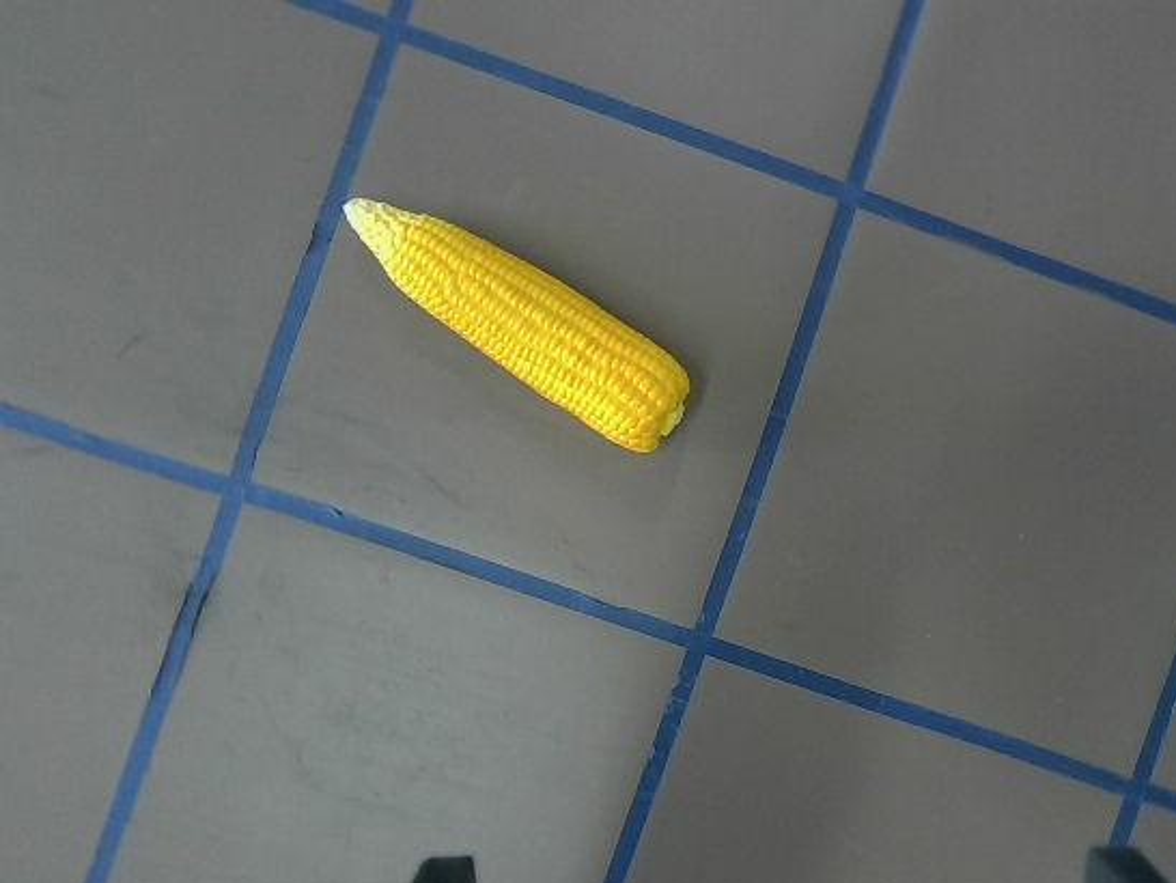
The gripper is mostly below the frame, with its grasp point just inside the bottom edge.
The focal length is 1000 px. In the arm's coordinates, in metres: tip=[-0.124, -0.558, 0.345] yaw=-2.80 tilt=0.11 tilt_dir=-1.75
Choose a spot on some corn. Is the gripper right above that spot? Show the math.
Corn: pixel (533, 324)
Spot straight below the gripper: (682, 631)
Offset right in the picture ≈ -0.067 m
Offset up in the picture ≈ 0.145 m
Picture right, in the arm's axes = (cos(yaw), sin(yaw)) = (cos(-2.80), sin(-2.80)) = (-0.942, -0.335)
Picture up, in the arm's axes = (-sin(yaw), cos(yaw)) = (0.335, -0.942)
Move = offset right * picture right + offset up * picture up = -0.067 * (-0.942, -0.335) + 0.145 * (0.335, -0.942) = (0.112, -0.114) m
Target = tip + move = (-0.124, -0.558) + (0.112, -0.114) = (-0.012, -0.672) m
Distance to move = sqrt(0.112^2 + (-0.114)^2) = 0.160 m
Lined up (within 0.02 m)? 0.160 >= 0.02, so no
